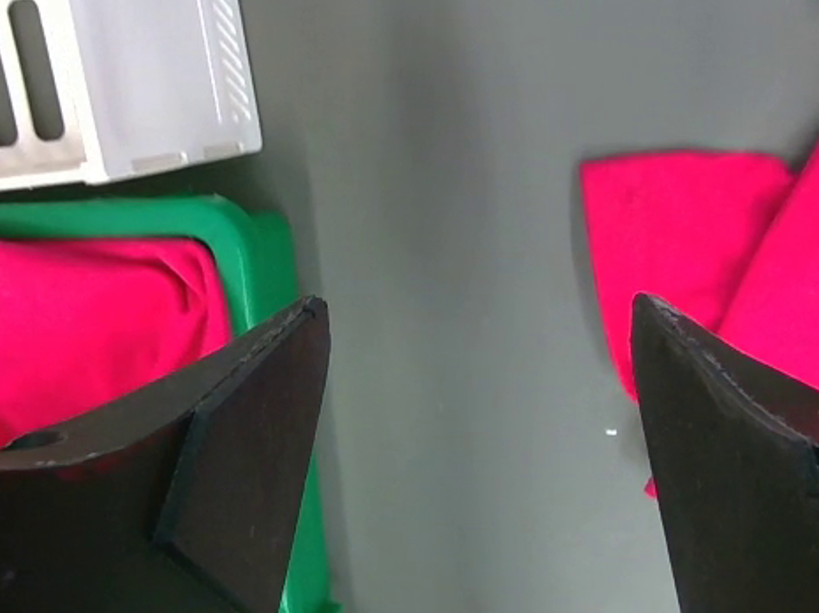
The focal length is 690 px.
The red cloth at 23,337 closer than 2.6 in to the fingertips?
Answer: no
